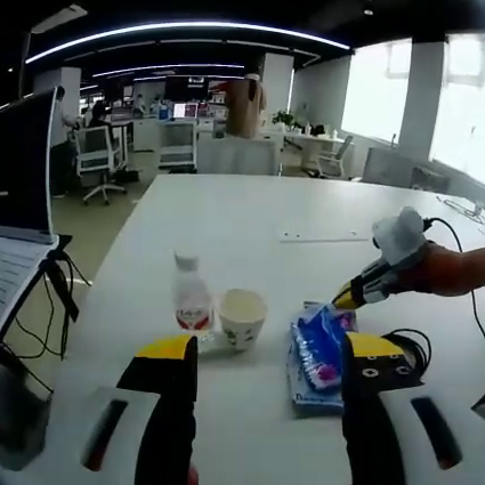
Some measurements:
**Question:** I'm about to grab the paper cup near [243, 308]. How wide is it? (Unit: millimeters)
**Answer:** 62mm

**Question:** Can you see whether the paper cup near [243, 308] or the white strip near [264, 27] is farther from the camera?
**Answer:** the white strip

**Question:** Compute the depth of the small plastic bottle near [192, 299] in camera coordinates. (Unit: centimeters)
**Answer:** 27.5cm

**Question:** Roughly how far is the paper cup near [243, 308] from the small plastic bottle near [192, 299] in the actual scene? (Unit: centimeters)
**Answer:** 8.4cm

